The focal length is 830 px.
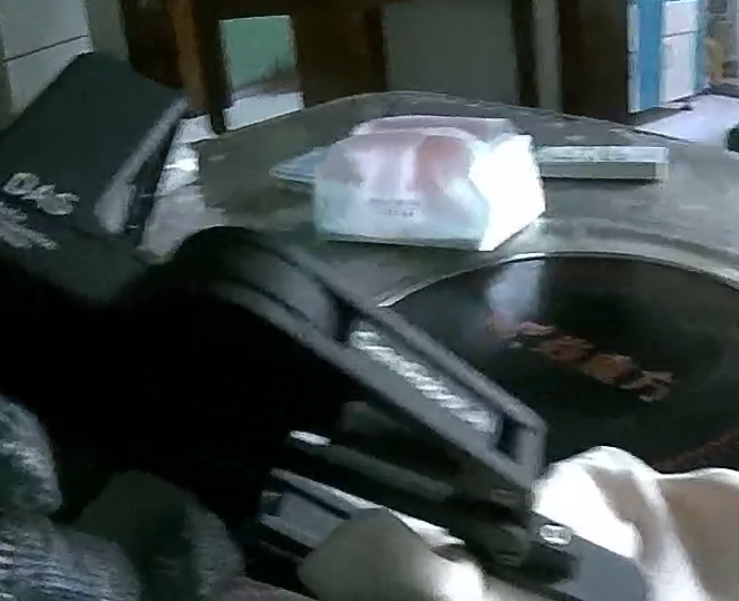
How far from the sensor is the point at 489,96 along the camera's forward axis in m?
2.744

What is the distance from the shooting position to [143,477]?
0.182m

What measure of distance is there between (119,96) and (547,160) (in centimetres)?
46.8

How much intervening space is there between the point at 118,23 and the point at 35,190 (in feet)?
16.921

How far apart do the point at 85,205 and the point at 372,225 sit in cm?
34.8

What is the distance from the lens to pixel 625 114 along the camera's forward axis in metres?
2.706

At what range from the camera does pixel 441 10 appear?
8.982ft

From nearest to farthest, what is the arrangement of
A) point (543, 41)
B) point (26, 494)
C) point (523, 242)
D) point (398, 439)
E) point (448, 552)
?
point (26, 494) < point (398, 439) < point (448, 552) < point (523, 242) < point (543, 41)

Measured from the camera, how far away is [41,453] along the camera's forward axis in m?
0.151

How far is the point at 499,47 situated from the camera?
2646 mm

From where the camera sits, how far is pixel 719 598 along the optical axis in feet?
0.693

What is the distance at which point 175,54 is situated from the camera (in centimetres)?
444.4

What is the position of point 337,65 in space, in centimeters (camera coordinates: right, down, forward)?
(-14.2, -91.4, 313.8)

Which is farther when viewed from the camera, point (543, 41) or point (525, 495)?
point (543, 41)

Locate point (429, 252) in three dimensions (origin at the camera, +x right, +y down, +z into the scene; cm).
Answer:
(3.7, -3.0, 52.4)

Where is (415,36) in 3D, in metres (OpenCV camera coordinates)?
(0.140, -0.953, 2.880)

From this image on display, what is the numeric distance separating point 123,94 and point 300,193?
45.6 cm

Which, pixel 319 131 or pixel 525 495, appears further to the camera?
pixel 319 131

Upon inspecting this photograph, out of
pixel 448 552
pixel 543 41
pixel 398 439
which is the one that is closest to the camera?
pixel 398 439

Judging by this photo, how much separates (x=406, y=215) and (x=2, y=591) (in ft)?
1.280

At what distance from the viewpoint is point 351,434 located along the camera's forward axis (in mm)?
173

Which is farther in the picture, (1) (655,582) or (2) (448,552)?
(1) (655,582)

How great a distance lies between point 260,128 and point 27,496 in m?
0.755
